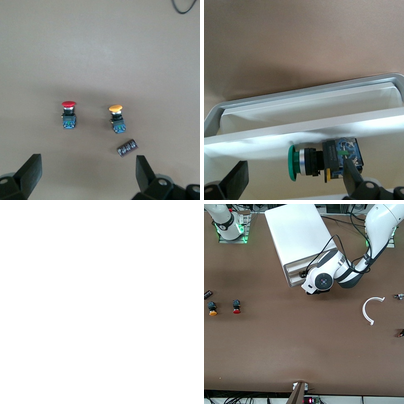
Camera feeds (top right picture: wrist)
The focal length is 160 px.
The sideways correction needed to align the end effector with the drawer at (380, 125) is 85 millimeters to the right.
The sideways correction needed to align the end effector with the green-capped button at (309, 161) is 13 millimeters to the right.
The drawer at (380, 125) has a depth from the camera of 162 millimeters.
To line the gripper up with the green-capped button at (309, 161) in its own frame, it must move 1 millimeter up.
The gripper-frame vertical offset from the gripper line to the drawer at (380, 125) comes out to 39 millimeters up.
